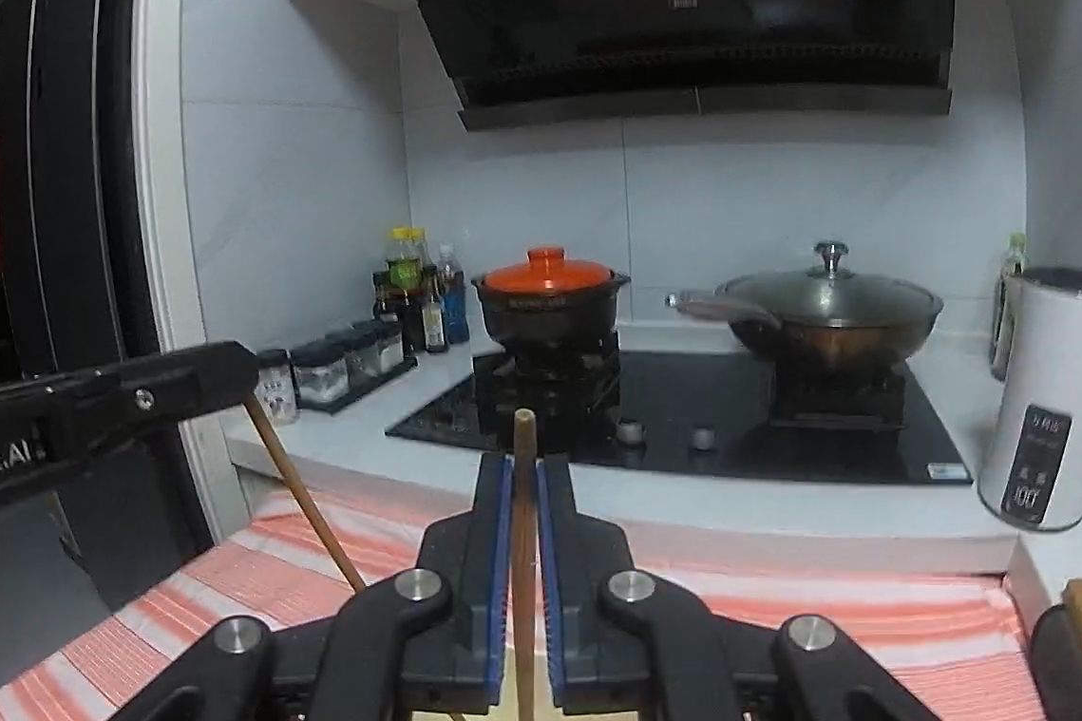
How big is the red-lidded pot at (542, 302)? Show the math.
Real span ≈ 19.8 cm
Opposite edges: (481, 299), (617, 297)
Span in the image = √((617 − 481)² + (299 − 297)²) = 136 px
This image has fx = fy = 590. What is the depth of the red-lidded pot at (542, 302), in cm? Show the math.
Depth = focal length × real span / span in the image = 590 × 19.8 / 136 = 85.9 cm
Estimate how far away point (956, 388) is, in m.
0.713
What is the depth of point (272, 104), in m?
0.863
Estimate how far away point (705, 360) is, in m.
0.973
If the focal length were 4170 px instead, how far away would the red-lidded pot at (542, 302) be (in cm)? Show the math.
Depth = focal length × real span / span in the image = 4170 × 19.8 / 136 = 607.1 cm
